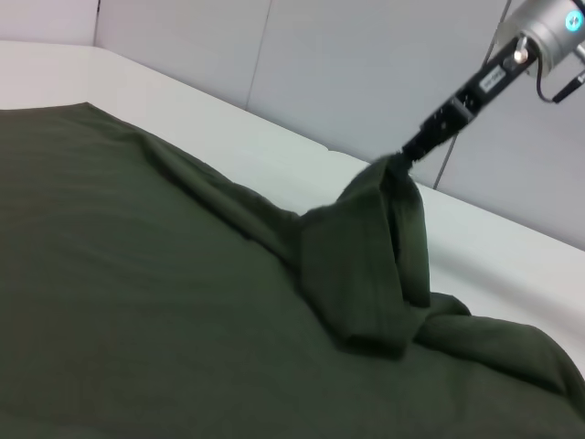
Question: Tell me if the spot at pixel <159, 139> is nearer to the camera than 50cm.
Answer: no

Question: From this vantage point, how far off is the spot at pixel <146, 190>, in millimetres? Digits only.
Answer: 586

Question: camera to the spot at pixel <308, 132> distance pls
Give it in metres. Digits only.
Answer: 1.003

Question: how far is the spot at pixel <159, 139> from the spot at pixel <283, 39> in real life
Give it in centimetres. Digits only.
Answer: 37.0

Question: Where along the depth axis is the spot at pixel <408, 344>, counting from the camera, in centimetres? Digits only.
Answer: 44.2

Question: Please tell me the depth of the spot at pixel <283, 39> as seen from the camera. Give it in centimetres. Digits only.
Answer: 98.6

